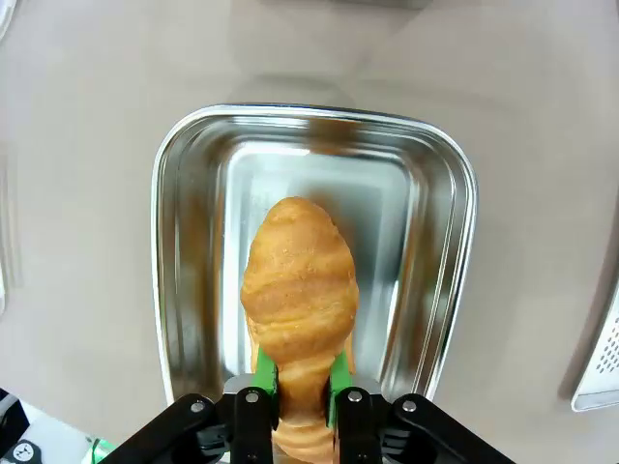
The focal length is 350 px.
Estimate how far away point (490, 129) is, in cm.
16.1
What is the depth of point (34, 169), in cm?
19.2
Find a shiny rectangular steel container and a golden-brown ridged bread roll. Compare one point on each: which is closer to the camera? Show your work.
Shiny rectangular steel container: at (392, 179), depth ≈ 16.8 cm
Golden-brown ridged bread roll: at (300, 292), depth ≈ 11.6 cm
Comparison: 11.6 < 16.8
Closer to the camera: golden-brown ridged bread roll
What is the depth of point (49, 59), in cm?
16.9
